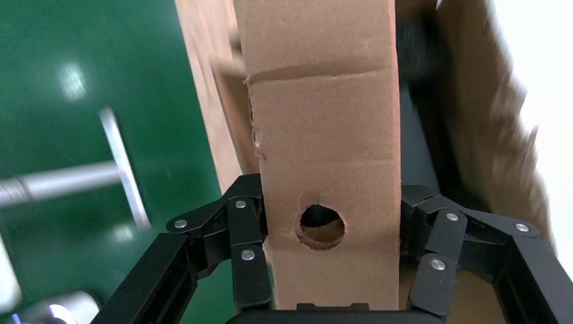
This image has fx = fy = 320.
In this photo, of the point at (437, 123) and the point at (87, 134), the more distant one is the point at (87, 134).
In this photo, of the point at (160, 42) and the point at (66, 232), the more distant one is the point at (66, 232).
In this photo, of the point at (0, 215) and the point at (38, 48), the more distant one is the point at (0, 215).
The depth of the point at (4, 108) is 1.47 m.
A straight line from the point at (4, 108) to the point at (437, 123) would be 1.79 m long.
